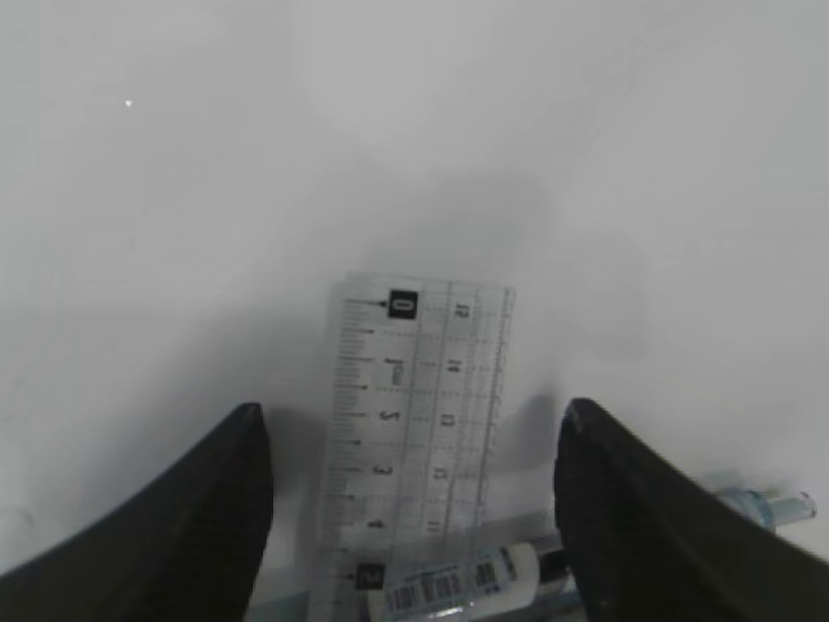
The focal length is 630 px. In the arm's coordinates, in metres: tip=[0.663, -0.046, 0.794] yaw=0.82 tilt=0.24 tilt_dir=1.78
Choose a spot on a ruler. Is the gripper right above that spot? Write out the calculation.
Ruler: at (421, 429)
Going straight down, the gripper lands at: (409, 415)
Gap right in the image: about 0.002 m
Gap up in the image: about -0.004 m
Image right, in the arm's axes = (cos(yaw), sin(yaw)) = (cos(0.82), sin(0.82)) = (0.682, 0.731)
Image up, in the arm's axes = (-sin(yaw), cos(yaw)) = (-0.731, 0.682)
Move = gap right * image right + gap up * image up = 0.002 * (0.682, 0.731) + (-0.004) * (-0.731, 0.682) = (0.004, -0.001) m
Target = tip + move = (0.663, -0.046) + (0.004, -0.001) = (0.667, -0.047) m
Distance to move = sqrt(0.004^2 + (-0.001)^2) = 0.004 m
Lined up (within 0.02 m)? 0.004 < 0.02, so yes
